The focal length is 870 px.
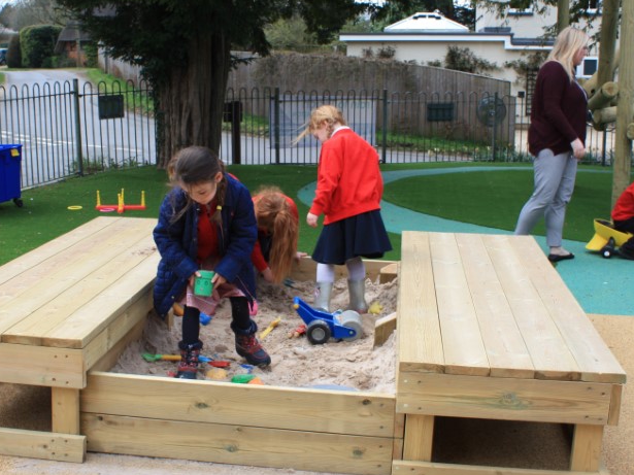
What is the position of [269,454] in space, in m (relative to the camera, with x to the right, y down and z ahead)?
(-0.22, 0.99, 3.97)

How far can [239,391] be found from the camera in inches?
154

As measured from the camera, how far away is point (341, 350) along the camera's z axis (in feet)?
17.5

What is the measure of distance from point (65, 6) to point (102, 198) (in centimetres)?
297

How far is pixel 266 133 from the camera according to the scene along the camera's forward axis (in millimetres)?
22963

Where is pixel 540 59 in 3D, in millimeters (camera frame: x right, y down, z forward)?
(8154, -6506, 31690)

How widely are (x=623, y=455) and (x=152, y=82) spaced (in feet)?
36.1

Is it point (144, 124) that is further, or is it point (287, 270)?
point (144, 124)

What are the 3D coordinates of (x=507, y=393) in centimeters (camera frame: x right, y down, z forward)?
(81, 66, 370)

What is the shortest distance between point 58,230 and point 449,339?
6232 millimetres

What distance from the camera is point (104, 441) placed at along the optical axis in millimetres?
4051

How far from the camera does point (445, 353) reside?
380cm

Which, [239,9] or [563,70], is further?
[239,9]

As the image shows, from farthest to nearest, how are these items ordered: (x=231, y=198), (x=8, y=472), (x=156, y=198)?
(x=156, y=198)
(x=231, y=198)
(x=8, y=472)

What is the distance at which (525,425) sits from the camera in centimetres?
457

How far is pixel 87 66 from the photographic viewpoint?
54.1 m

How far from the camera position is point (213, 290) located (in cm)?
469

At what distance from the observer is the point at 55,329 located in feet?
12.9

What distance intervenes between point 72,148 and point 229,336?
568 inches

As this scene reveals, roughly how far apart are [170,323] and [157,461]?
5.36ft

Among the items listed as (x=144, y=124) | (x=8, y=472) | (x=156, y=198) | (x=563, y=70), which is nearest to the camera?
(x=8, y=472)

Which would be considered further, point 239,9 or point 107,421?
point 239,9

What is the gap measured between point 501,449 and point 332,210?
2.03m
